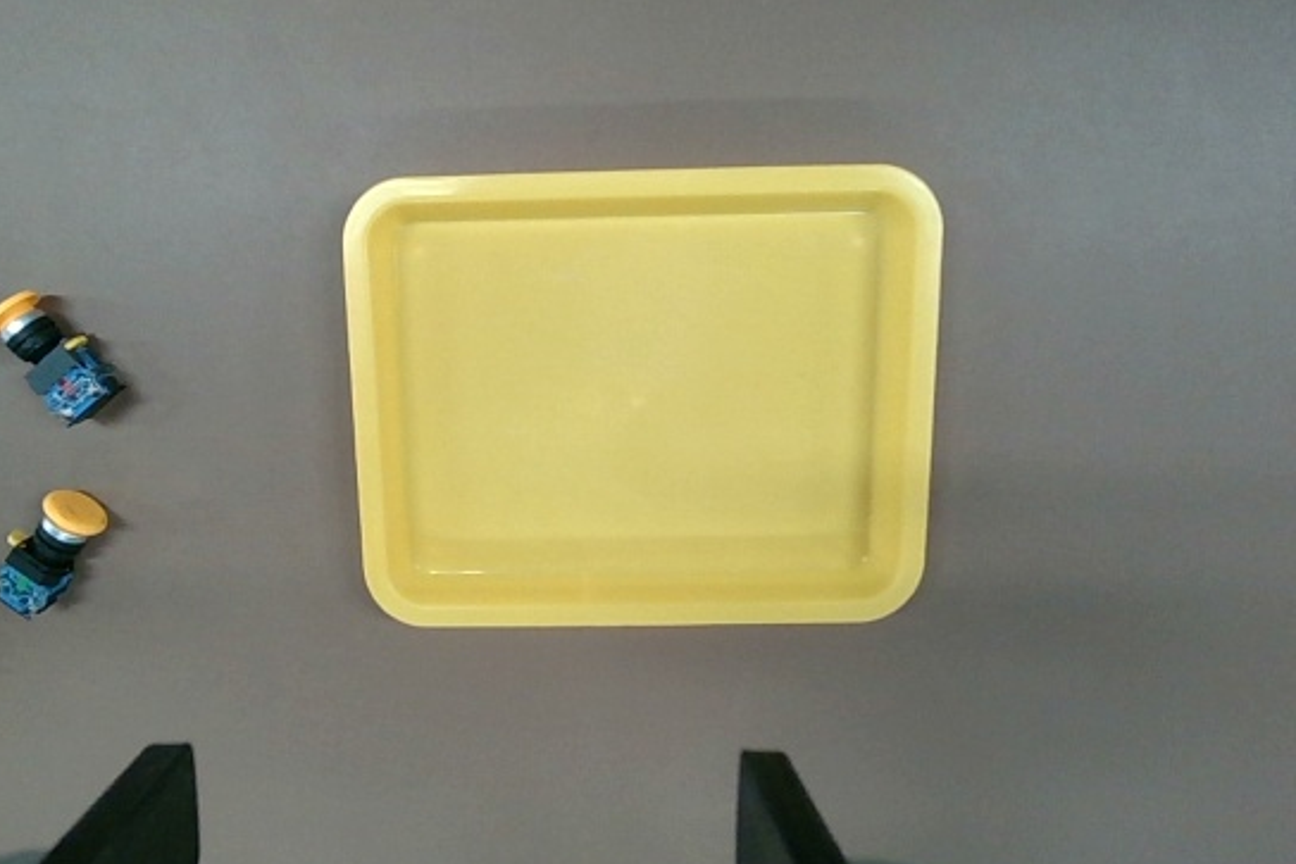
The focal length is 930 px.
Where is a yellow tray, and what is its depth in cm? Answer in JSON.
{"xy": [642, 386], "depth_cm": 55.5}
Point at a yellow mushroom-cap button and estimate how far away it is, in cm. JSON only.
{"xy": [70, 510], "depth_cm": 56.1}
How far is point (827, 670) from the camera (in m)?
0.586
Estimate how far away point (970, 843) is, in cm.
60.5
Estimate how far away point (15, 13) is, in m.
0.530
